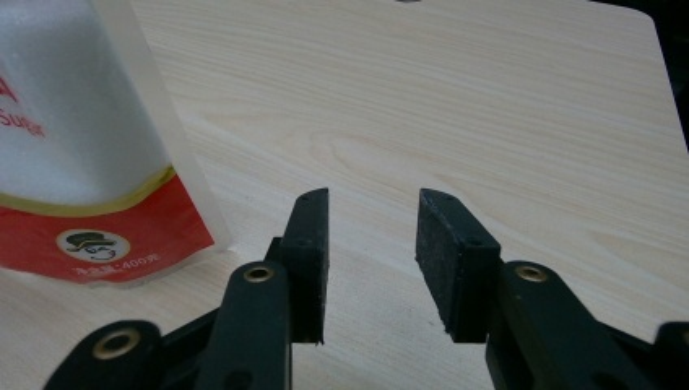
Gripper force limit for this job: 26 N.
1. Quick one: depth of point column 381, row 168? Reply in plain English.
Point column 381, row 168 sits about 213 millimeters away.
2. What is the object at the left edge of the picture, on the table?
A bag of sugar
3. does the camera sit more than 200 millimeters from the pouch at column 82, row 138
Nope.
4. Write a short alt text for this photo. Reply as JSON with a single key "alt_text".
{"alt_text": "Black gripper jaws over a pale wood-grain table, with a red and clear packet at the left."}
5. How far apart are point column 238, row 82 and the pouch at column 82, row 138 in real space, point to point? Reply in plain English.
My estimate is 185 millimeters.
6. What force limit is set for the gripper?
26 N
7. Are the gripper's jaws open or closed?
Open
